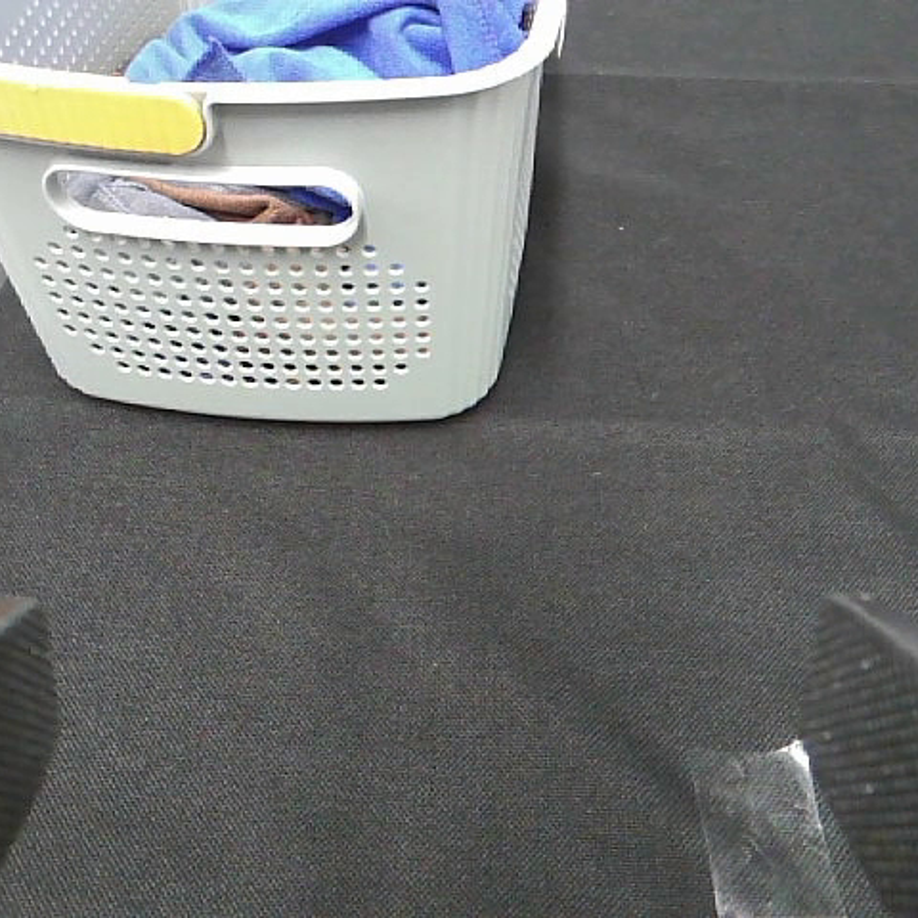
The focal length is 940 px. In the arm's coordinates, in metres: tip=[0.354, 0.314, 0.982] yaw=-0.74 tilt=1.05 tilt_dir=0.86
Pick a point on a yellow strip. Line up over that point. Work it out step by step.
Yellow strip: pixel (46, 106)
Spot straight below the gripper: below the picture
Offset right in the picture ≈ -0.136 m
Offset up in the picture ≈ 0.239 m
Picture right, in the arm's axes = (cos(yaw), sin(yaw)) = (cos(-0.74), sin(-0.74)) = (0.738, -0.674)
Picture up, in the arm's axes = (-sin(yaw), cos(yaw)) = (0.674, 0.738)
Move = offset right * picture right + offset up * picture up = -0.136 * (0.738, -0.674) + 0.239 * (0.674, 0.738) = (0.061, 0.268) m
Goal = tip + move = (0.354, 0.314) + (0.061, 0.268) = (0.415, 0.582) m
Length of the move = sqrt(0.061^2 + 0.268^2) = 0.275 m
Lined up already (within 0.02 m)? 0.275 >= 0.02, so no
